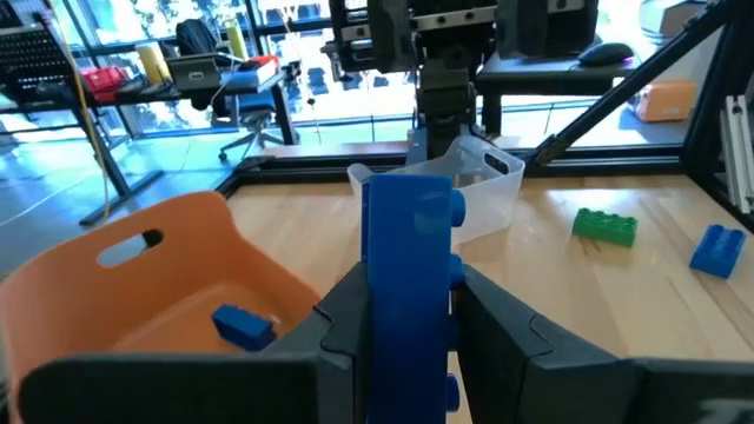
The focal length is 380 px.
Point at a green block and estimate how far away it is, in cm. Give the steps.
Location: (606, 227)
Endpoints: (602, 241), (608, 213)
Span in the image = sqrt((608 - 602)**2 + (241 - 213)**2) = 29 px
Physical span ~ 3.5 cm
Distance from the camera = focal length * physical span / span in the image = 380 * 3.5 / 29 = 45.9 cm
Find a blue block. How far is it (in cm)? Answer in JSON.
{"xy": [721, 246], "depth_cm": 39.8}
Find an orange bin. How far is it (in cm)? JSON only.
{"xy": [83, 306], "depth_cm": 36.0}
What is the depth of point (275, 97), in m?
2.20
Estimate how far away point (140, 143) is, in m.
3.67
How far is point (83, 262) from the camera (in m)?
0.36
